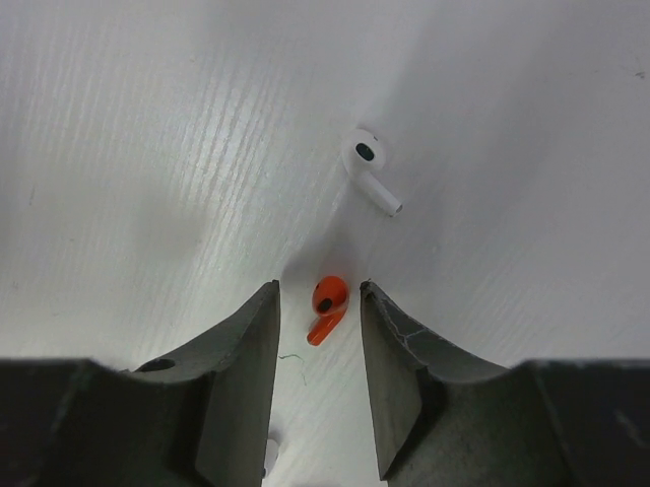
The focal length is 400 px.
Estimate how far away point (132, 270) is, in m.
0.162
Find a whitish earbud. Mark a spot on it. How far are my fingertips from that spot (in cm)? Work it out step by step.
Where the fingertips would meet: pixel (320, 289), depth: about 14.9 cm
Whitish earbud: pixel (364, 154), depth: about 12.4 cm
Forward = object depth - fingertip depth = 12.4 - 14.9 = -2.5 cm
Right of the fingertips: about 1.4 cm
Down from the fingertips: about -4.5 cm
Straight-line distance = sqrt(forward^2 + right^2 + down^2) = sqrt((-2.5)^2 + 1.4^2 + (-4.5)^2) = 5.3 cm
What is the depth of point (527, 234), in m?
0.140
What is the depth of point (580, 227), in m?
0.137
